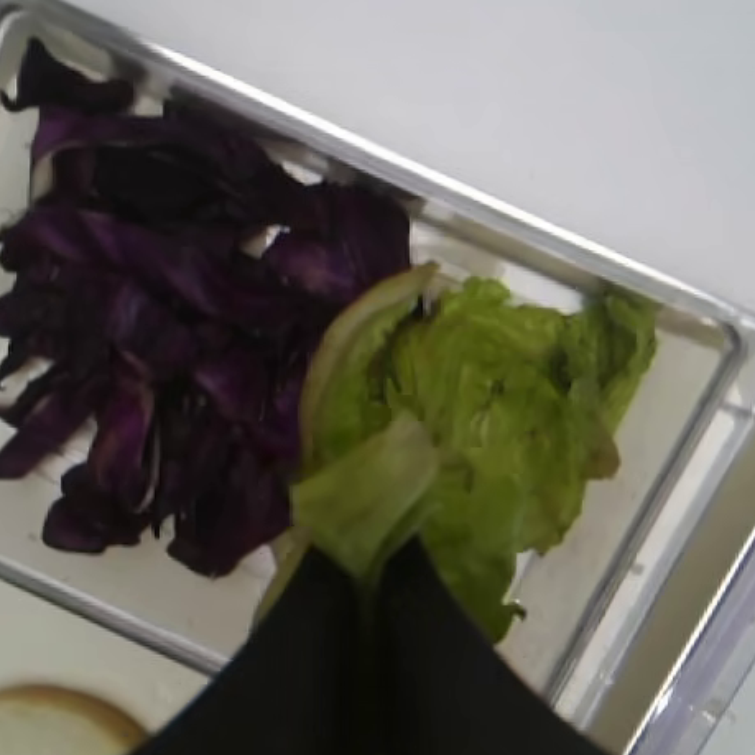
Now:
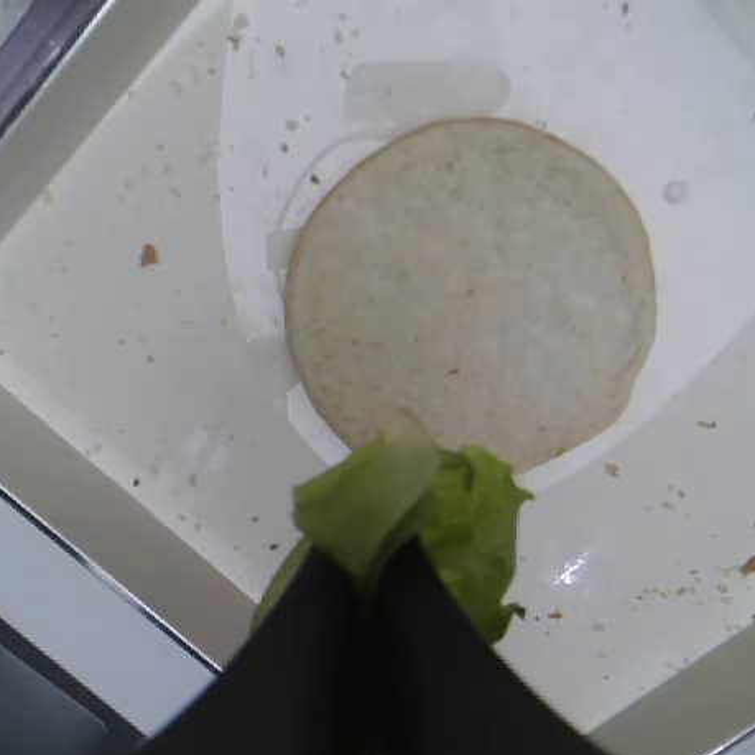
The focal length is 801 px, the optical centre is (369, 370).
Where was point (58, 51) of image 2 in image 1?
out of view
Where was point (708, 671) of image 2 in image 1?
out of view
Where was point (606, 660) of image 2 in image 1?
out of view
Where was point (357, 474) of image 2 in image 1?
moved
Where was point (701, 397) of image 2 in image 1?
out of view
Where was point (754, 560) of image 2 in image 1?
out of view
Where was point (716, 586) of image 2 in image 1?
out of view
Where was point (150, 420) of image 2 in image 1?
out of view
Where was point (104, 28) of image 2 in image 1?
out of view
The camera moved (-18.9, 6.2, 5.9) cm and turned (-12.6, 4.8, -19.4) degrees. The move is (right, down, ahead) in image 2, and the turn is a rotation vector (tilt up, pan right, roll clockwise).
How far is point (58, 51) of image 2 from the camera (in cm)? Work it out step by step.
Match in image 1: out of view, so can't triangulate
Depth by eye ≈ 18.7 cm
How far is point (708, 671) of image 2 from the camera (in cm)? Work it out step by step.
Match in image 1: out of view, so can't triangulate
Depth by eye ≈ 24.8 cm
